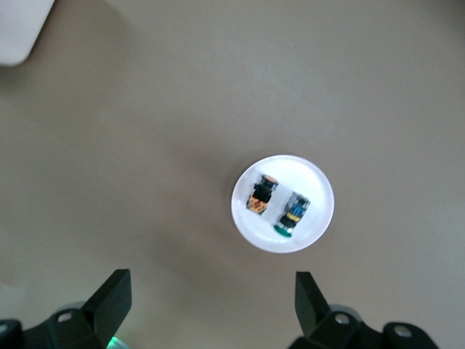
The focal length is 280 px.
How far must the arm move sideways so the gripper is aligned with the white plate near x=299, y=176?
13.4 centimetres to the right
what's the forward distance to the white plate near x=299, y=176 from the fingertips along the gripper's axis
35.4 centimetres
